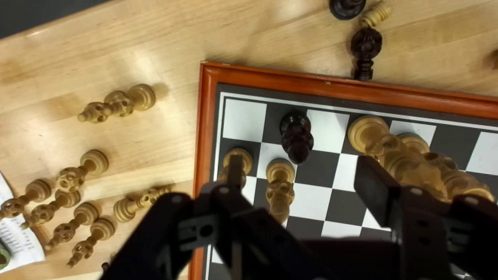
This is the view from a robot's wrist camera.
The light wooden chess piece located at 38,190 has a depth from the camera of 13.8 in.
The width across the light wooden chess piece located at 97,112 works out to 0.9 in.
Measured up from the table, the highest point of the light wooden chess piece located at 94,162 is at 2.2 in.
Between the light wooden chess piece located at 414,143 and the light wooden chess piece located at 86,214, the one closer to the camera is the light wooden chess piece located at 414,143.
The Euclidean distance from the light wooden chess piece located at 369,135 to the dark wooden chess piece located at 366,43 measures 3.2 in.
